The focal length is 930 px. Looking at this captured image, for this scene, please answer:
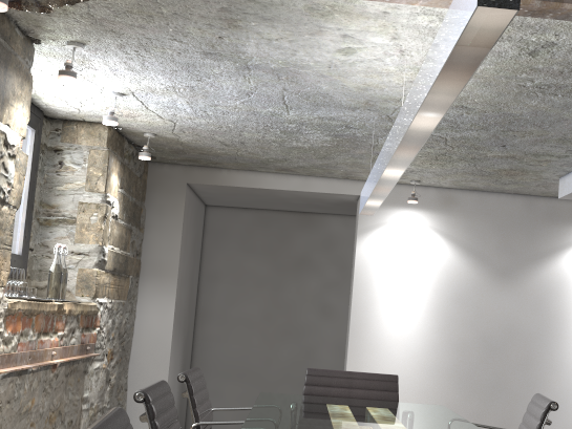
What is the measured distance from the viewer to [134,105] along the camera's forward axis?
16.7 feet

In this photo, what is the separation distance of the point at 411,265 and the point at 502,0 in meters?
5.46

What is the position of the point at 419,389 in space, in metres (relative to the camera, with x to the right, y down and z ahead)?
(0.99, 1.30, 6.81)

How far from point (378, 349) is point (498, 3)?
18.0 ft

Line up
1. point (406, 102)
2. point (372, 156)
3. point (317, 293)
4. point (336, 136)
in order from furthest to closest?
point (317, 293)
point (372, 156)
point (336, 136)
point (406, 102)

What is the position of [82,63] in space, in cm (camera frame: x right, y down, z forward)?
(-91, -68, 432)

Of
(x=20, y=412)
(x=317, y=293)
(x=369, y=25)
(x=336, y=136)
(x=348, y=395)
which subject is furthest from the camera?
(x=317, y=293)

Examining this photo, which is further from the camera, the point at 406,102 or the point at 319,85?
the point at 319,85

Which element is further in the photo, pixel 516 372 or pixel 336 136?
pixel 516 372

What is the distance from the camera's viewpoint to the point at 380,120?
16.0 ft

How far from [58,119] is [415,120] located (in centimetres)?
370

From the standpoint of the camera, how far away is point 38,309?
14.1 ft

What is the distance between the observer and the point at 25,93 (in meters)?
3.97

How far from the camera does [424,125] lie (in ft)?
8.13

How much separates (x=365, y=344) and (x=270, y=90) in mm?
2920

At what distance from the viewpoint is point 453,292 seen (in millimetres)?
6885

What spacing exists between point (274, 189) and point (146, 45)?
3.16 meters

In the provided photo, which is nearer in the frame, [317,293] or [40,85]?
[40,85]

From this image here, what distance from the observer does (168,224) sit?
697 cm

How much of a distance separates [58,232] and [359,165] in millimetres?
2019

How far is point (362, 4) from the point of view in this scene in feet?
10.3

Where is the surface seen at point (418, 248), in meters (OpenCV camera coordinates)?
(0.99, 0.25, 6.92)

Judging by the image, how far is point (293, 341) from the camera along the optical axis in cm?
822
